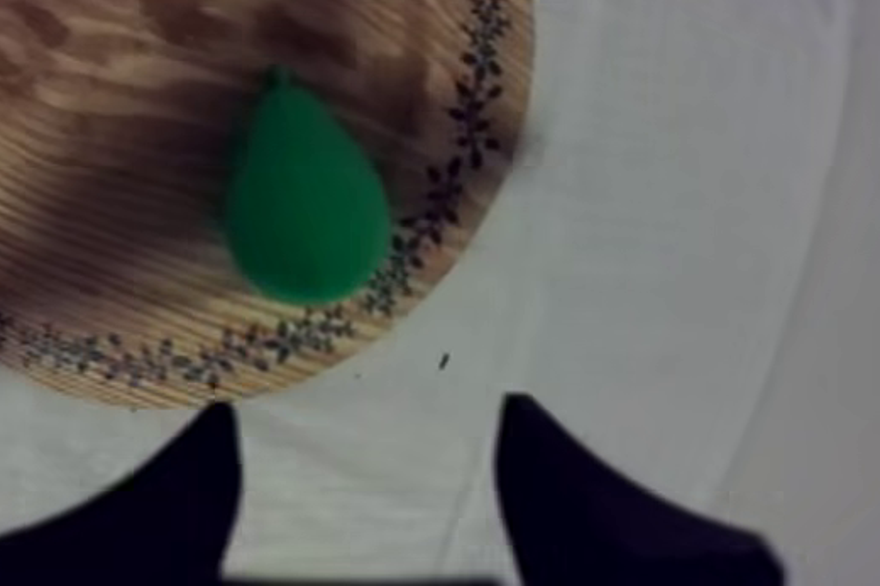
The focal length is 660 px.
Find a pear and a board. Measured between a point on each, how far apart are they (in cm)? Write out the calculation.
Pear: at (305, 204), depth ≈ 21.6 cm
Board: at (46, 134), depth ≈ 23.0 cm
Offset in the image plane ≈ 11.3 cm
Depth offset = 23.0 - 21.6 = 1.4 cm
Distance = √(offset in the image plane² + depth offset²) = √(11.3² + 1.4²) = 11.4 cm
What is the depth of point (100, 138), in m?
0.24
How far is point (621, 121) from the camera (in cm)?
29.0
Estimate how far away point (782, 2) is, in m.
0.29
